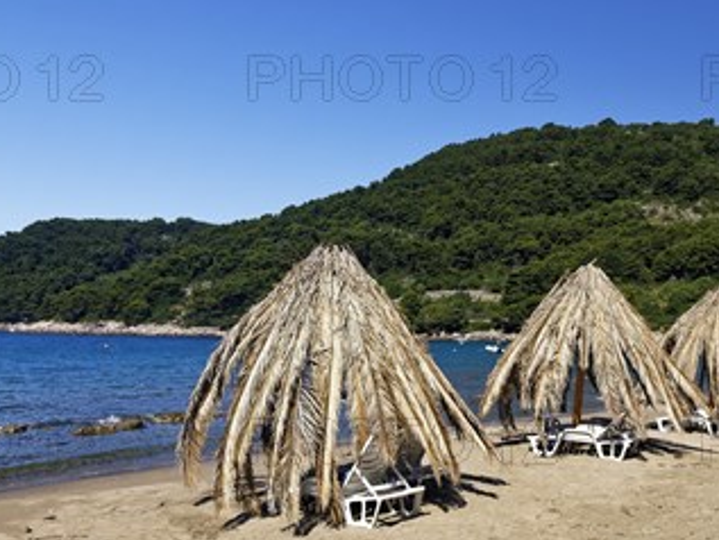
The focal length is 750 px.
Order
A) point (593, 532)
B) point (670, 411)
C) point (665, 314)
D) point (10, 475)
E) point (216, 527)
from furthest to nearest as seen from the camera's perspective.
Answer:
point (665, 314) → point (10, 475) → point (670, 411) → point (216, 527) → point (593, 532)

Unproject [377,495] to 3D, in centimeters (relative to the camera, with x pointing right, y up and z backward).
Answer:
(24, -279, -913)

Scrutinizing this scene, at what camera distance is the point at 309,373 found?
9.34 meters

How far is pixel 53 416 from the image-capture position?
90.7 feet

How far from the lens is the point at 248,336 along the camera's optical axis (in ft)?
32.8

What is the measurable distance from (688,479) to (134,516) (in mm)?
8213

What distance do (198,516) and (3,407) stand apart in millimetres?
23160

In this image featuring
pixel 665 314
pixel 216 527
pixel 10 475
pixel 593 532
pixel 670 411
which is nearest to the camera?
pixel 593 532

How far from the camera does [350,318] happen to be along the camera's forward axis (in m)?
9.26

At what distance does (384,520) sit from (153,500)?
4486 millimetres

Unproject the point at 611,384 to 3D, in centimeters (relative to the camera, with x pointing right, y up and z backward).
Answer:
(417, -190, -1185)

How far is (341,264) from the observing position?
9895mm

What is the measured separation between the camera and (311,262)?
9993 mm

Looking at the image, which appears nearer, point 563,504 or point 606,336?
point 563,504

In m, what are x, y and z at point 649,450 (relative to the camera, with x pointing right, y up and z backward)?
(5.53, -3.45, -13.47)

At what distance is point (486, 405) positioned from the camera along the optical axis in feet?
41.5

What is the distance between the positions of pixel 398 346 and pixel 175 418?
18311 mm

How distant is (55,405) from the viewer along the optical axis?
31438 millimetres

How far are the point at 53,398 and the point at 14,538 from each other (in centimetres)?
2552

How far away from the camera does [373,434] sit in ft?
28.9

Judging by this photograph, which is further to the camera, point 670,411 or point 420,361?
point 670,411

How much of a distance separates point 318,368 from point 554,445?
6313 millimetres
